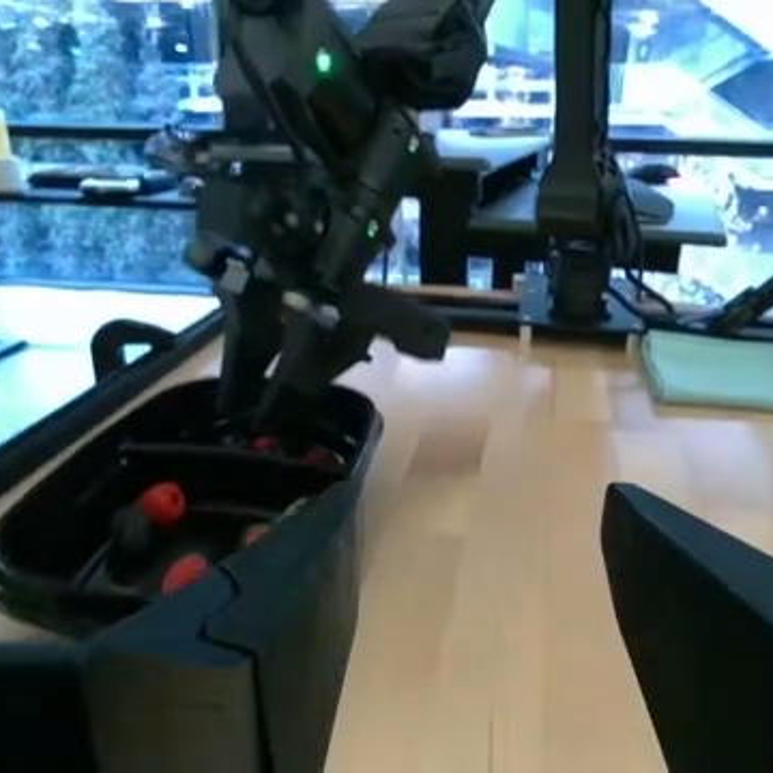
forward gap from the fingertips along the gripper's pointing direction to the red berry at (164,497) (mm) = 252
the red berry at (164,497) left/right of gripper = left
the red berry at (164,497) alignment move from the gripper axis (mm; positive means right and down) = [-159, 134]
